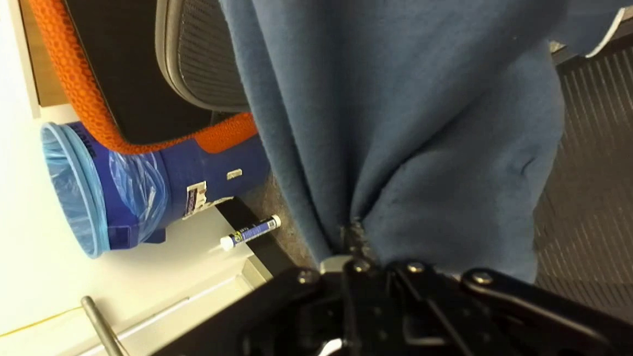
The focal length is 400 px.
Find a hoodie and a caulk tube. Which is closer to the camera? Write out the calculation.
Hoodie: at (403, 137), depth: about 14.2 cm
Caulk tube: at (251, 232), depth: about 181.3 cm
Comparison: 14.2 < 181.3
Answer: hoodie
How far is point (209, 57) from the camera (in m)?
0.409
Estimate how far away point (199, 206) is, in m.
1.665
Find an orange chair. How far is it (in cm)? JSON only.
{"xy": [66, 66], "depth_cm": 67.1}
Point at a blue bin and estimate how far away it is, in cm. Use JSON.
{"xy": [178, 180], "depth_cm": 148.1}
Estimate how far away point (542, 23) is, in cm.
12.3
